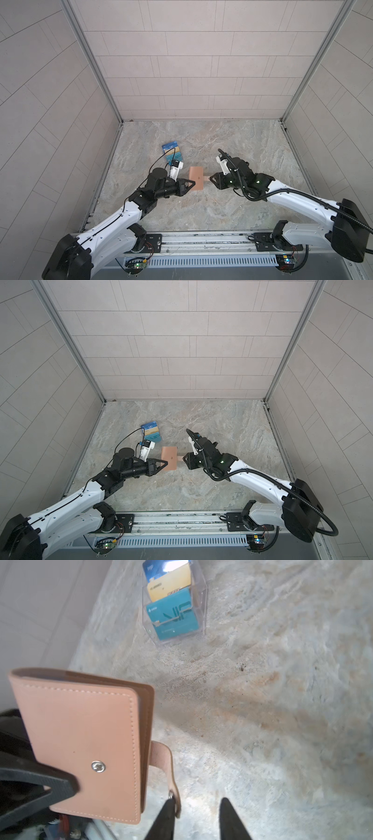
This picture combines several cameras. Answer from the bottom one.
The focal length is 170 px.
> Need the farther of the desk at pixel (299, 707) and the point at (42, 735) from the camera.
desk at pixel (299, 707)
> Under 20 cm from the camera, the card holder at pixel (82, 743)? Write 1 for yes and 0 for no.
1
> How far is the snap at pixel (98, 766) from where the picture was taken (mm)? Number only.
111
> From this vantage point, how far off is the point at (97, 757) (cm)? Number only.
10.9
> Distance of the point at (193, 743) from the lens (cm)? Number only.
25.0
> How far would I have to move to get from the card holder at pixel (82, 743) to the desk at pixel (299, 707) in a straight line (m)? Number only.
0.220
